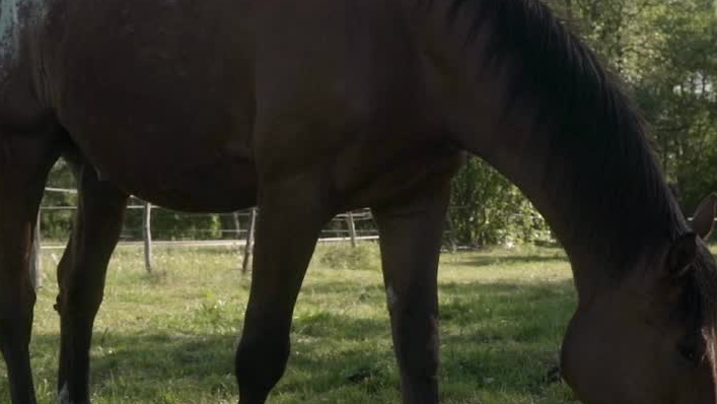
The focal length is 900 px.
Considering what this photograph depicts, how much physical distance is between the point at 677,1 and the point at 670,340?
105ft

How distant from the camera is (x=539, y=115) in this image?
2820 mm

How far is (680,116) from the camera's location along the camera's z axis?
141 ft

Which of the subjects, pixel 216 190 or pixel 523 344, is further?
pixel 523 344

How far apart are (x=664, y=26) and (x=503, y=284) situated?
31773mm

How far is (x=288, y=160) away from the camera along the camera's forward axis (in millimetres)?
3020

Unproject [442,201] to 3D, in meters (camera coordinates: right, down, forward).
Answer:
(0.32, 0.00, 3.43)

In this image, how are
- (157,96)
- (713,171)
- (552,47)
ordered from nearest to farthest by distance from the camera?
(552,47)
(157,96)
(713,171)

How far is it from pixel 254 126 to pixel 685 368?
1656 mm

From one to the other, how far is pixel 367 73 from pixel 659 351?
128 cm

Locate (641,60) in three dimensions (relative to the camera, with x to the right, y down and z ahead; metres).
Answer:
(9.27, -4.65, 29.20)

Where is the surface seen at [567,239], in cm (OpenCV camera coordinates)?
(65, 11, 277)

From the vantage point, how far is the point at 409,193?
327 centimetres

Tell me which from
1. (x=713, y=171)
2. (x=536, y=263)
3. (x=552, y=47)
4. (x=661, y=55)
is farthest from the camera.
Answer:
(x=713, y=171)

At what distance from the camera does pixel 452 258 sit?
859 inches

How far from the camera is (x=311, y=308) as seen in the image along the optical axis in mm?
9620

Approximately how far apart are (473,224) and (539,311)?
18.9 metres

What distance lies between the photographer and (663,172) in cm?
282

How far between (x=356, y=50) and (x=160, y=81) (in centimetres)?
86

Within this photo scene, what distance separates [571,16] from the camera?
3.14 meters

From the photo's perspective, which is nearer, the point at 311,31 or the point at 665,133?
the point at 311,31

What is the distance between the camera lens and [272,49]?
3.15 metres

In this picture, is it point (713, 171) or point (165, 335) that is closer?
point (165, 335)
